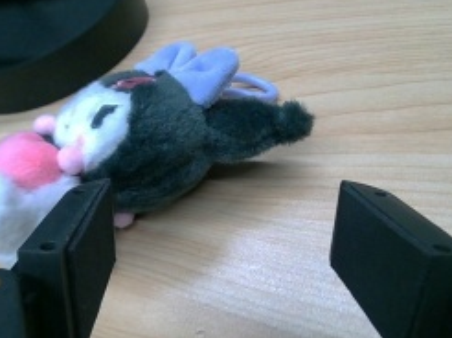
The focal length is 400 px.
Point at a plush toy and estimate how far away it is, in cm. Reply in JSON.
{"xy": [175, 116], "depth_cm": 13.8}
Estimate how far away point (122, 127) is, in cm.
13.6
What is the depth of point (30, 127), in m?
0.236
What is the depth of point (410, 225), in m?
0.076
